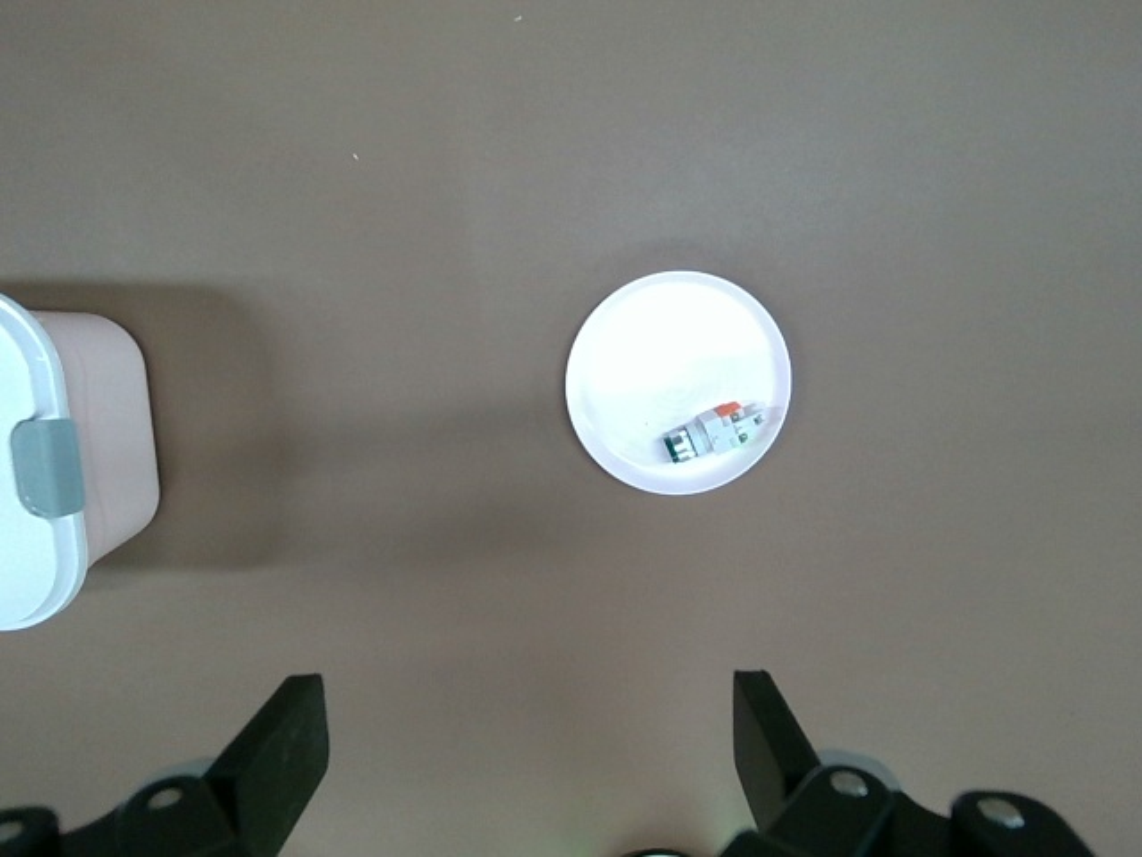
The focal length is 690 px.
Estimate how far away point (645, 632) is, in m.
0.630
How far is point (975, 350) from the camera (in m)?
0.575
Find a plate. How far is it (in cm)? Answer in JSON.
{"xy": [680, 343], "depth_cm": 57.7}
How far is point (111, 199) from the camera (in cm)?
56.7
